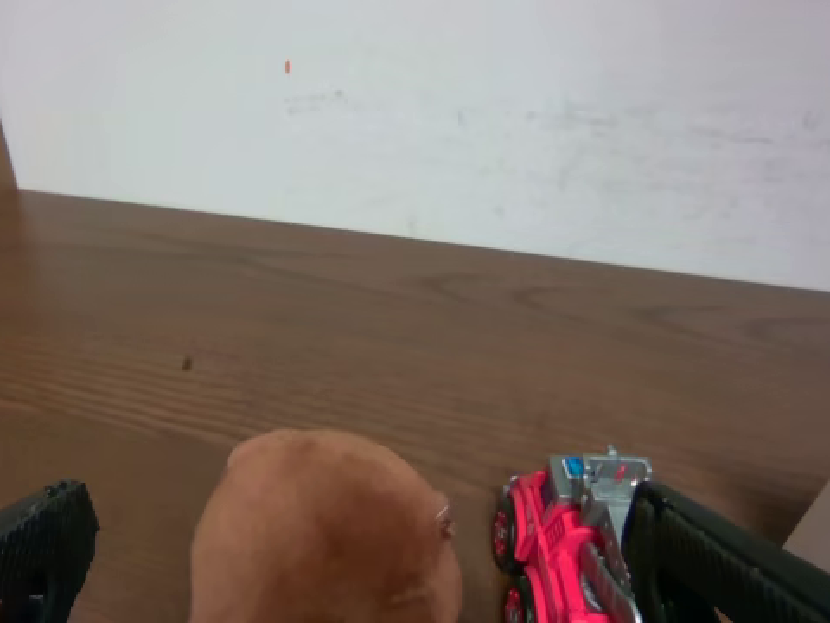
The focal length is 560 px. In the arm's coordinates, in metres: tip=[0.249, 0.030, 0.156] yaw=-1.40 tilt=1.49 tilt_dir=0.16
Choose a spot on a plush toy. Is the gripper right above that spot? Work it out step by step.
Plush toy: pixel (320, 530)
Spot straight below the gripper: below the image
Offset right in the image ≈ -0.004 m
Offset up in the image ≈ 0.067 m
Image right, in the arm's axes = (cos(yaw), sin(yaw)) = (cos(-1.40), sin(-1.40)) = (0.170, -0.985)
Image up, in the arm's axes = (-sin(yaw), cos(yaw)) = (0.985, 0.170)
Move = offset right × image right + offset up × image up = -0.004 × (0.170, -0.985) + 0.067 × (0.985, 0.170) = (0.065, 0.015) m
Goal = tip + move = (0.249, 0.030) + (0.065, 0.015) = (0.314, 0.045) m
Distance to move = √(0.065² + 0.015²) = 0.067 m
Lined up (within 0.02 m)? 0.067 ≥ 0.02, so no
